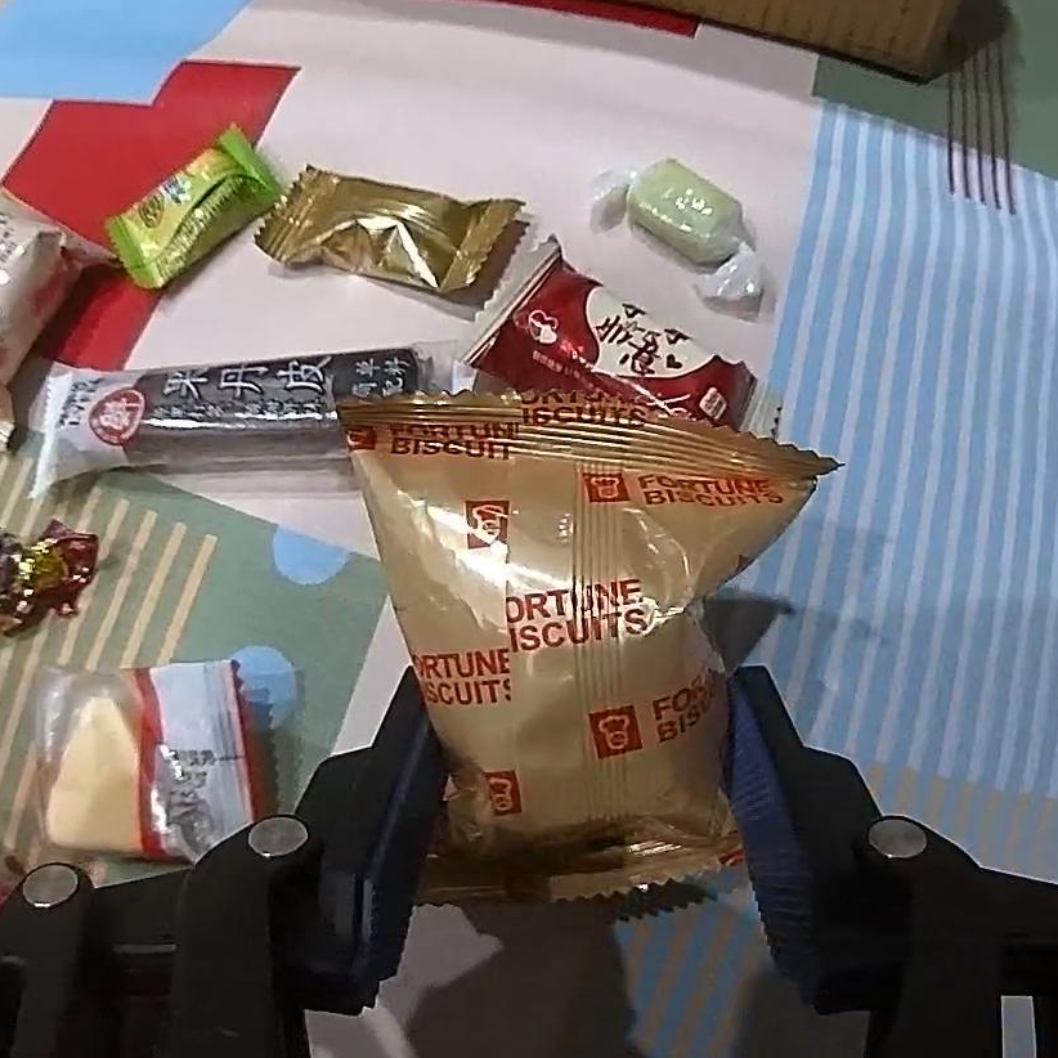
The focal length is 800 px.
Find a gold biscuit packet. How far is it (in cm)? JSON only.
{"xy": [555, 542], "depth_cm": 9.6}
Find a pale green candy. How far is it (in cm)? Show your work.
Pixel: (676, 205)
Opposite edges: (633, 176), (739, 247)
Size in the image = √((739 − 633)² + (247 − 176)²) = 128 px
Actual size ≈ 2.9 cm
Distance = focal length × actual size / size in the image = 800 × 2.9 / 128 = 18.1 cm
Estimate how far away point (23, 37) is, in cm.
22.3
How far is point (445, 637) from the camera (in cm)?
9.6
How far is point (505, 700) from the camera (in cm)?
9.3
